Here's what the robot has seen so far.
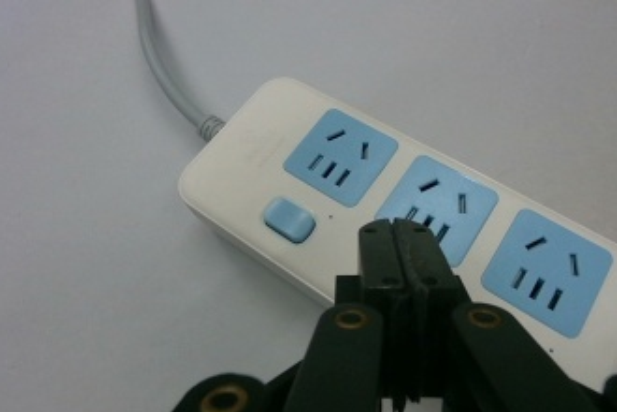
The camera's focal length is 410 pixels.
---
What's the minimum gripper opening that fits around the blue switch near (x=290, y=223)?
Roughly 1.2 cm.

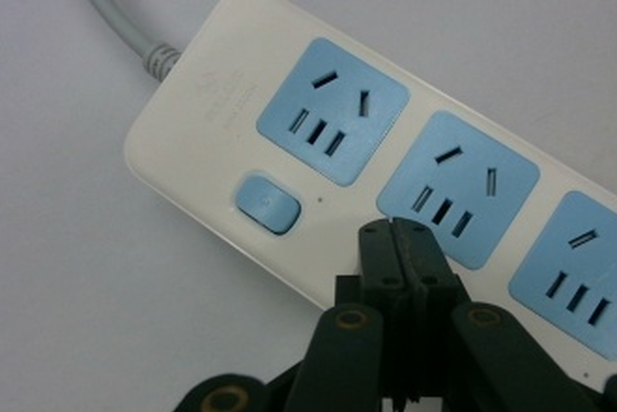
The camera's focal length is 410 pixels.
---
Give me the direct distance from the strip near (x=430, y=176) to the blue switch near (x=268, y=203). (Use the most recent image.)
Roughly 4.6 cm.

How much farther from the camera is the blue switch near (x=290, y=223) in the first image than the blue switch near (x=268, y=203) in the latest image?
3.1 cm.

